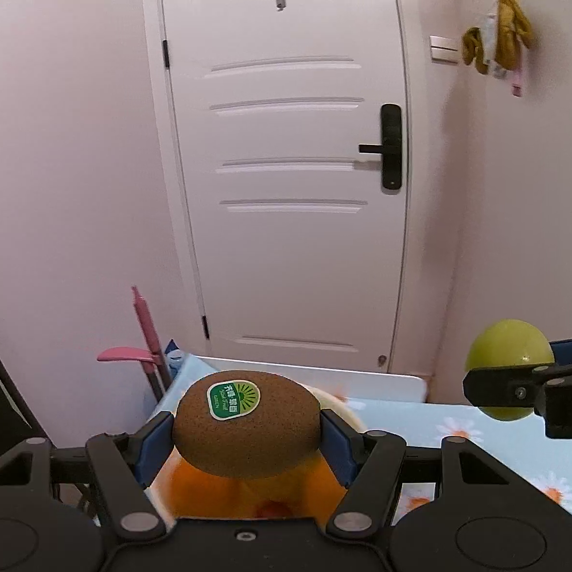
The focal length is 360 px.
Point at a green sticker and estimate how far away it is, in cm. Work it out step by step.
Pixel: (230, 399)
Edges: (208, 403), (259, 394)
Apparent span = sqrt((259 - 208)^2 + (403 - 394)^2) = 52 px
Actual span: about 2.0 cm
Distance from the camera = focal length * actual span / apparent span = 360 * 2.0 / 52 = 13.8 cm
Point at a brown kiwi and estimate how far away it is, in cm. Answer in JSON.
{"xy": [263, 436], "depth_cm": 12.8}
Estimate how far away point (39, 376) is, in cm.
72.8
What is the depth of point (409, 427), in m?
0.35
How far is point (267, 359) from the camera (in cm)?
152.4
